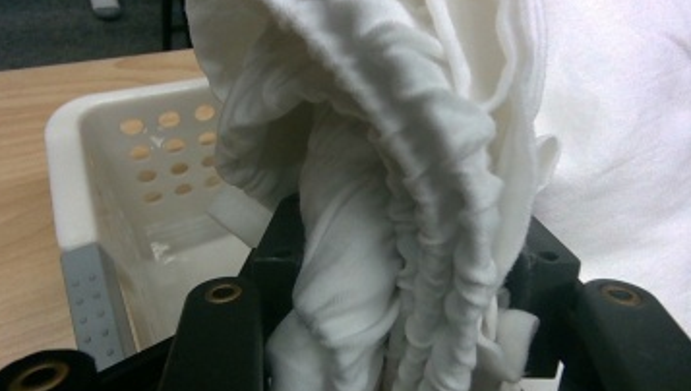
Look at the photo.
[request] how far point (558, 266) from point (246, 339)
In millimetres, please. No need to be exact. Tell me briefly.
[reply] Just about 52 mm.
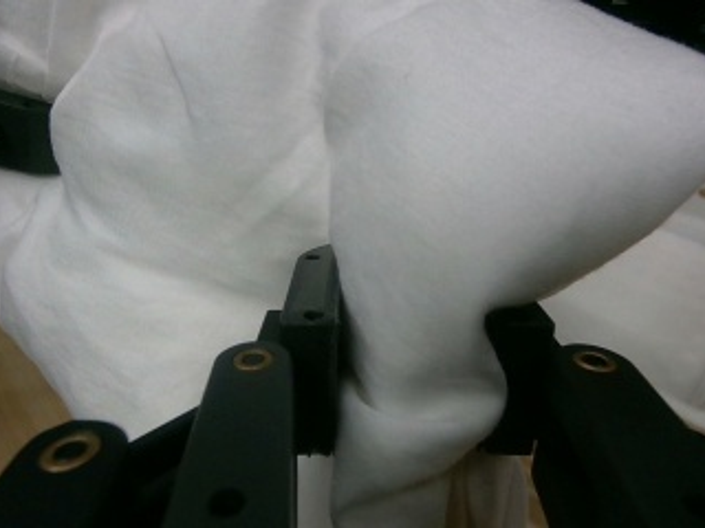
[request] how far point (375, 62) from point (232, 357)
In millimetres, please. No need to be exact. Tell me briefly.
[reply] Just about 58 mm.
